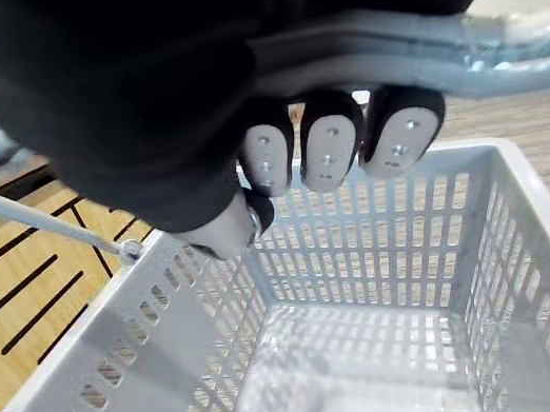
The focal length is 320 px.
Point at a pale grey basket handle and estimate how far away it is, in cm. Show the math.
Location: (505, 36)
Endpoints: (430, 17), (432, 90)
Apparent span = √((432 − 430)² + (90 − 17)²) = 73 px
Actual span ≈ 1.4 cm
Depth = focal length × actual span / apparent span = 320 × 1.4 / 73 = 6.1 cm
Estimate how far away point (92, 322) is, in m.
0.187
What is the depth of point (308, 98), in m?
0.079
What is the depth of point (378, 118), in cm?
7.8
